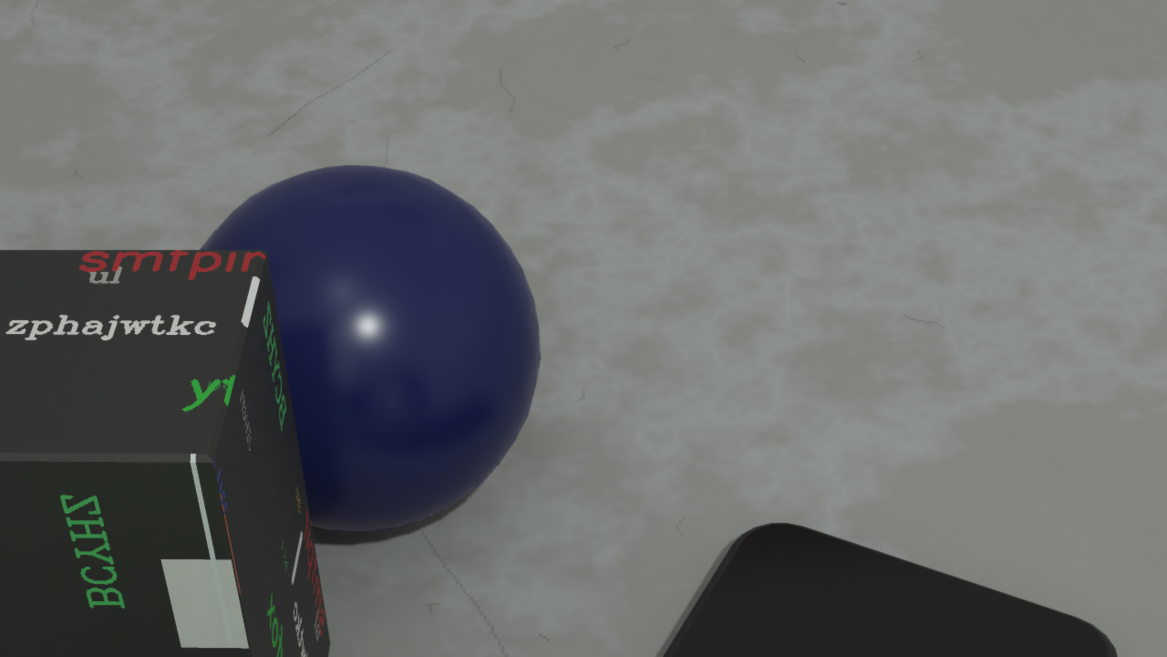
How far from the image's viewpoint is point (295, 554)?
32.8 cm

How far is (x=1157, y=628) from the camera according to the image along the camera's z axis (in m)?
0.360

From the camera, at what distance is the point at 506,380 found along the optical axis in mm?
355

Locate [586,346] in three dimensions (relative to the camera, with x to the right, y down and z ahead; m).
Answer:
(0.001, 0.004, 0.422)

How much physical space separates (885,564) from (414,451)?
0.283ft

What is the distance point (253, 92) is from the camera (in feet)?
1.636

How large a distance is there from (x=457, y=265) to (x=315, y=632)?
0.220ft

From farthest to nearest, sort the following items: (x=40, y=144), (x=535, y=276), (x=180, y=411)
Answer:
(x=40, y=144) > (x=535, y=276) > (x=180, y=411)

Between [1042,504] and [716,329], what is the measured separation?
0.259 feet

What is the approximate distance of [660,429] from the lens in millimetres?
402

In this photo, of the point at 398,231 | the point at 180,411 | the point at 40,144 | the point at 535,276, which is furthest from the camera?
the point at 40,144

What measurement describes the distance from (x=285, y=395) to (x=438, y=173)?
0.520 ft

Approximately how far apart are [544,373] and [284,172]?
0.311 feet

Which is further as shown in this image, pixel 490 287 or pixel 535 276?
pixel 535 276

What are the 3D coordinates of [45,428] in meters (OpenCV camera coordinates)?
(-0.073, 0.013, 0.275)

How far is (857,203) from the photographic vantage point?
45.7 cm

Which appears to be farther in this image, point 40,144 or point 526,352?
point 40,144

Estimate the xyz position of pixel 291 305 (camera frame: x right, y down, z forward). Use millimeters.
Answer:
(-49, -4, 341)

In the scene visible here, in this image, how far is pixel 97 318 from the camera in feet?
0.959

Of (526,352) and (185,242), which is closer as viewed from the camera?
(526,352)

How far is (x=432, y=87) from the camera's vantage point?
498 millimetres

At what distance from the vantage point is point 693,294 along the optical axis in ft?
1.425

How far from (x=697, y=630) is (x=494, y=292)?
6.8 centimetres
